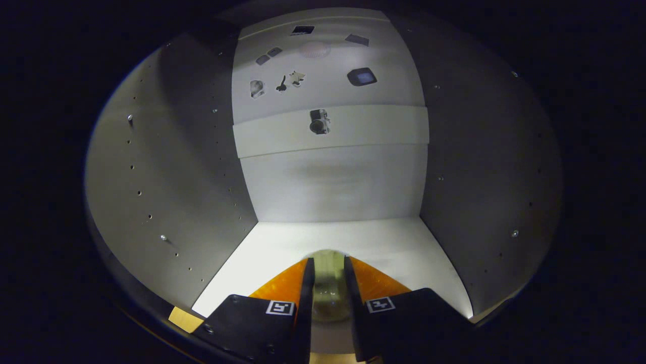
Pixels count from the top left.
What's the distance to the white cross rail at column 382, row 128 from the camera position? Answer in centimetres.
24 cm from the camera.
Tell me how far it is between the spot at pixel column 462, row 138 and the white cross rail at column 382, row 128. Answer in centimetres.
approx 13 cm
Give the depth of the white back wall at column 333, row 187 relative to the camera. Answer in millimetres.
I'd say 291 mm.
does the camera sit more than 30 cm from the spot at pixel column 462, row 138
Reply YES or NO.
NO
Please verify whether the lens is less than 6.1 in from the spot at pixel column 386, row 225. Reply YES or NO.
NO
